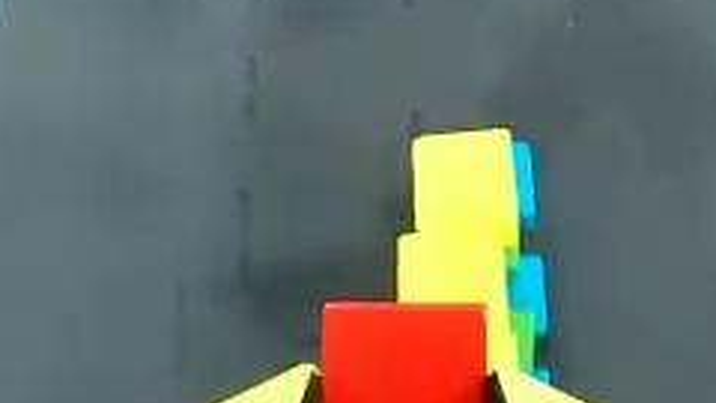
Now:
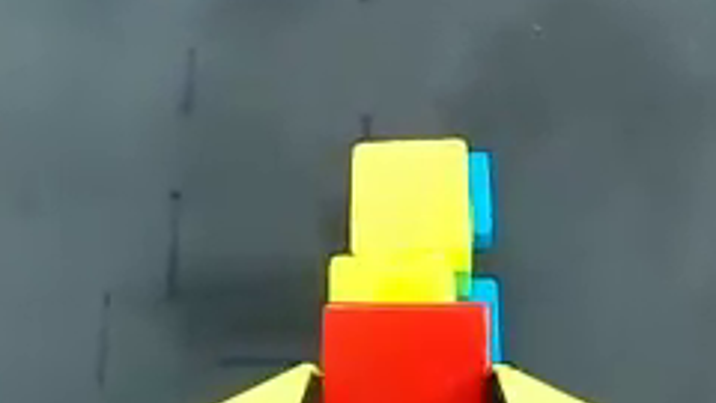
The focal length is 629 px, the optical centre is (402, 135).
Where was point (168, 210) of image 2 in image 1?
[235, 208]
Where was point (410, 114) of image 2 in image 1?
[456, 110]
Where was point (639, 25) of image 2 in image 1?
[664, 19]
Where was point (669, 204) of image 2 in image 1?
[697, 184]
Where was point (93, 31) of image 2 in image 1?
[153, 46]
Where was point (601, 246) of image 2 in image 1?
[635, 224]
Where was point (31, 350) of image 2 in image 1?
[107, 345]
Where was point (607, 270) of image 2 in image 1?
[642, 246]
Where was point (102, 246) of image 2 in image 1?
[174, 244]
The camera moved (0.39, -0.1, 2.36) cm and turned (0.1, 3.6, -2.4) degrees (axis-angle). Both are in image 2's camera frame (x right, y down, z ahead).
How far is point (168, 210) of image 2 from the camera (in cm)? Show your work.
Match in image 1: (235, 208)
Lens distortion: too large to triangulate
Depth ≈ 26.1 cm
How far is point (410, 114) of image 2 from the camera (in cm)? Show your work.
Match in image 1: (456, 110)
Lens distortion: small
Corrected for the turn = (456, 110) rotated by (-0.1, -3.6, 2.4) degrees = (417, 113)
Shift in x = 417 − 410 = 7 px, too small to triangulate
Depth ≈ 26.6 cm
